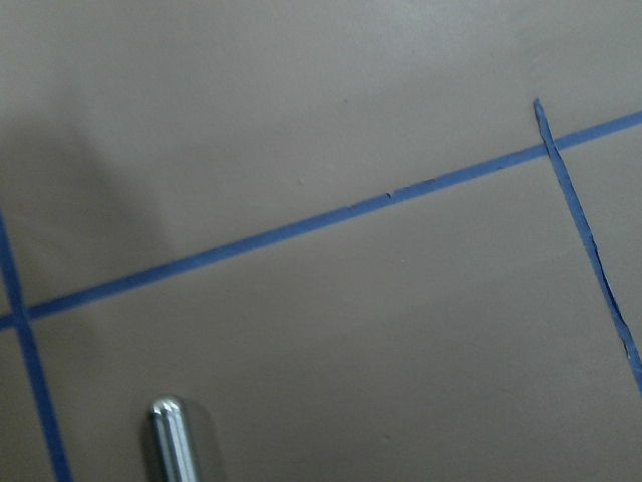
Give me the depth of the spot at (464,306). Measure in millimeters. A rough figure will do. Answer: 338 mm
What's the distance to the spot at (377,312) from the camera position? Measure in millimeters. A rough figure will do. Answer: 331 mm
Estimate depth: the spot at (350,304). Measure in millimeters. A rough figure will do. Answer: 330 mm
